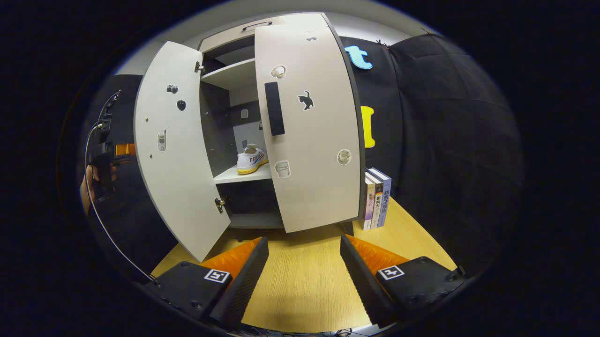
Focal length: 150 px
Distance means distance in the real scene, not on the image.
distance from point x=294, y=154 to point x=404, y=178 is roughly 962 millimeters
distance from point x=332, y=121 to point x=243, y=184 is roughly 557 millimeters
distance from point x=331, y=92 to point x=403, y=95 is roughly 843 millimeters
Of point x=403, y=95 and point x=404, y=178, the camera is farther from point x=404, y=178.
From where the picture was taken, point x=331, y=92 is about 342 millimeters away.
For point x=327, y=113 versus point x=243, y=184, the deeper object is point x=243, y=184.
